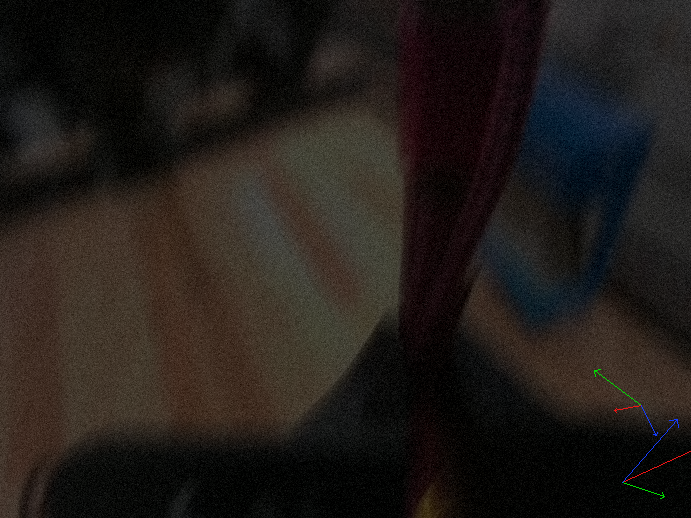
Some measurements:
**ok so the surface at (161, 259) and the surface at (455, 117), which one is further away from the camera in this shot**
The surface at (161, 259) lies farther out.

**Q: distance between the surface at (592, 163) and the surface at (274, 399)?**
Around 0.304 metres, point to point.

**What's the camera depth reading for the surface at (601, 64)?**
I'd estimate 2.607 metres.

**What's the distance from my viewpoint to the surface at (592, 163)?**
0.293 metres from the camera.

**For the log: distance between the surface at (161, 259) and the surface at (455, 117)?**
0.531 metres

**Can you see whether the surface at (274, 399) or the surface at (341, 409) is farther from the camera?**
The surface at (274, 399), by depth.

